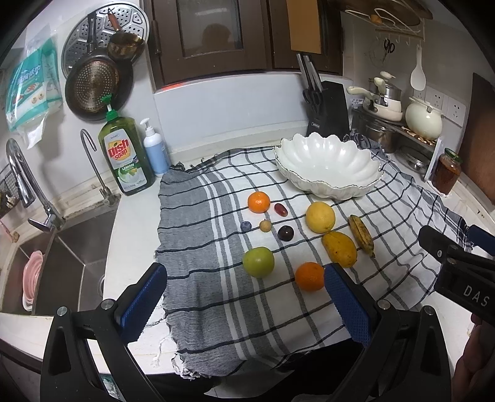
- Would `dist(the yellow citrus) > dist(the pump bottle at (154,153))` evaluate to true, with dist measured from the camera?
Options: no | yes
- no
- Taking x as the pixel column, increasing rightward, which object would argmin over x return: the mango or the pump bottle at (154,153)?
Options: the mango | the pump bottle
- the pump bottle
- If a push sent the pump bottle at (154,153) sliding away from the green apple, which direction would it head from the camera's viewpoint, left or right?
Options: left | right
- left
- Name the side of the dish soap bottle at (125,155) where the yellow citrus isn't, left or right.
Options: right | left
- left
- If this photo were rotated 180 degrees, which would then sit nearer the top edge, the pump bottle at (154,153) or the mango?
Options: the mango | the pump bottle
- the mango
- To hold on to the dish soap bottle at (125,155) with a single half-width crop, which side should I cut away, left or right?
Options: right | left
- right
